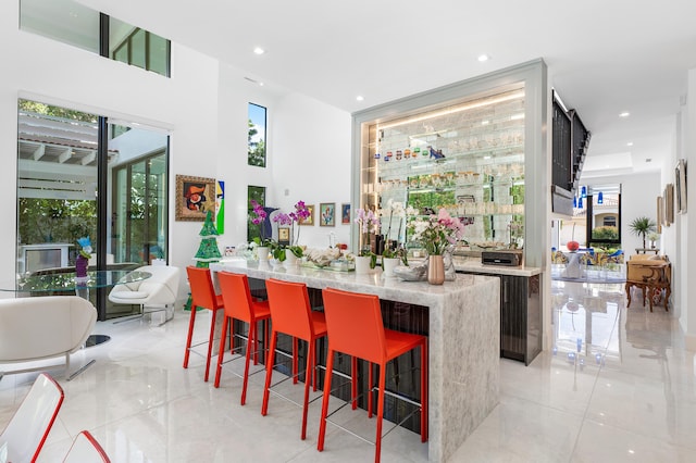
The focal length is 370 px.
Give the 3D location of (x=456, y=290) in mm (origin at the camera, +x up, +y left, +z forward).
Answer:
(-358, -654, 2227)

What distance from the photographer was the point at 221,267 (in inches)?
147

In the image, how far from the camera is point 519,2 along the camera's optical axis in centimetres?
289

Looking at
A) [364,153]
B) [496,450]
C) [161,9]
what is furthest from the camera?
[364,153]

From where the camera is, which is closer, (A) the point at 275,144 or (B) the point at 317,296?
(B) the point at 317,296

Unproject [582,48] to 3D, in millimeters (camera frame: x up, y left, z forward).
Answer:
(1796, -2297, 3609)

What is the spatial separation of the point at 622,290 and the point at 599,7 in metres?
7.21

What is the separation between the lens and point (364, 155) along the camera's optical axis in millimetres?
5781

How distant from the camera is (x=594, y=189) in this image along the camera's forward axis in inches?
542

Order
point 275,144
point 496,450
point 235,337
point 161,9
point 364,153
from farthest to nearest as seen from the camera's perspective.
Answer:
1. point 275,144
2. point 364,153
3. point 235,337
4. point 161,9
5. point 496,450

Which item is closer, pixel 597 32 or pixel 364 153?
pixel 597 32

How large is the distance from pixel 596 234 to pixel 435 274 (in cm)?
1421

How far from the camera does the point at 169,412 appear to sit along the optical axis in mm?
2697

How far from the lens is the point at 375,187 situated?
574cm

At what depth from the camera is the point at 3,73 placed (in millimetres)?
4414

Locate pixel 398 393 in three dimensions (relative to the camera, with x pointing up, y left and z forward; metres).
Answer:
(-1.18, -0.37, 2.67)

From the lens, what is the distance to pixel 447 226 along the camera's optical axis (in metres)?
2.46

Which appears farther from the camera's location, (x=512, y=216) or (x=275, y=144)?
(x=275, y=144)

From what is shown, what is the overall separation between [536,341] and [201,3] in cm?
453

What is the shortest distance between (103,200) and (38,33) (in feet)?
7.33

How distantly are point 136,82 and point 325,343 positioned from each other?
5008 mm

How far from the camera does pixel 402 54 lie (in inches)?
149

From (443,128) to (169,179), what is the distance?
4442 mm
